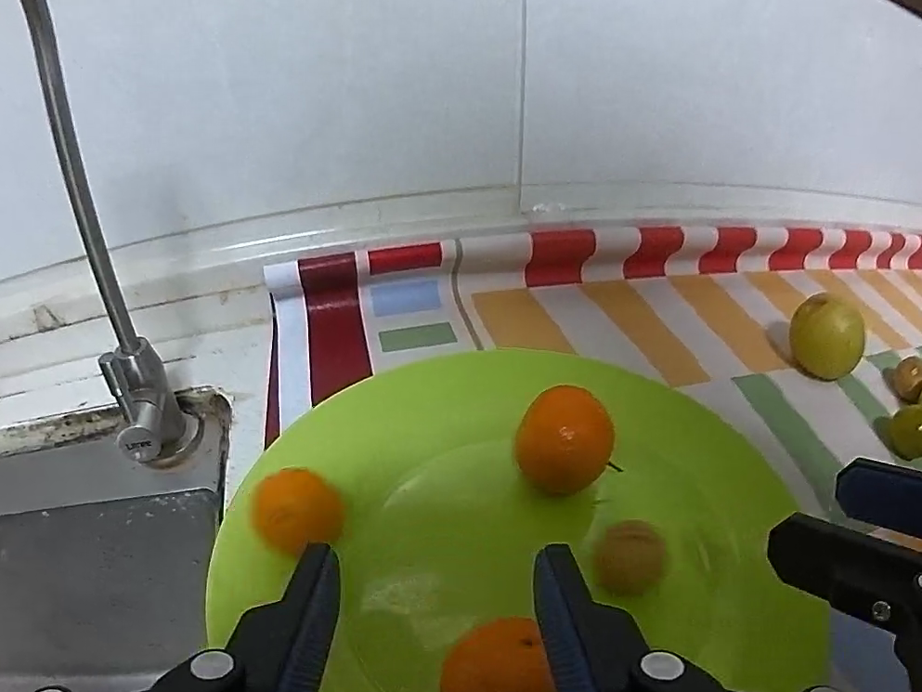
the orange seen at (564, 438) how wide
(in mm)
The orange seen at (564, 438) is roughly 40 mm across.
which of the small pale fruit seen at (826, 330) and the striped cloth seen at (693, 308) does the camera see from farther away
Of the pair the small pale fruit seen at (826, 330) and the striped cloth seen at (693, 308), the one farther out is the striped cloth.
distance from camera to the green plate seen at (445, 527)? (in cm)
From where the picture was taken, the green plate seen at (445, 527) is about 21.3 cm away.
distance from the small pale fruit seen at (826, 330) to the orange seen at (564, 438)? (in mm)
A straight line from the small pale fruit seen at (826, 330) to the orange seen at (564, 438) would be 187 mm long.
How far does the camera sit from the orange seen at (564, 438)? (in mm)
From where the picture was taken, the orange seen at (564, 438) is about 205 mm away.
